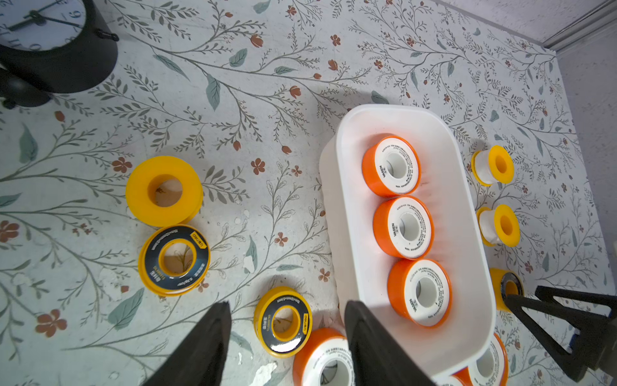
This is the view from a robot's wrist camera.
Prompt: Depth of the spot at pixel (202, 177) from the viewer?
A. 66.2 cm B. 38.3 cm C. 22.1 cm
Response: C. 22.1 cm

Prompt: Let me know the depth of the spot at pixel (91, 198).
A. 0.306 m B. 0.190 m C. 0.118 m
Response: B. 0.190 m

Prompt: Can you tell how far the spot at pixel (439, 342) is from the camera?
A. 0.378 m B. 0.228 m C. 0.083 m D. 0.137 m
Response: B. 0.228 m

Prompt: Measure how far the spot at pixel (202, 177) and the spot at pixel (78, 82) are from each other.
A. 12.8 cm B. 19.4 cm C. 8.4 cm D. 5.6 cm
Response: A. 12.8 cm

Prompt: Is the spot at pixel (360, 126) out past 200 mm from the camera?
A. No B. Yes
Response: B. Yes

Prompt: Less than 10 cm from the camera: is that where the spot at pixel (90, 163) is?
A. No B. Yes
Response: A. No

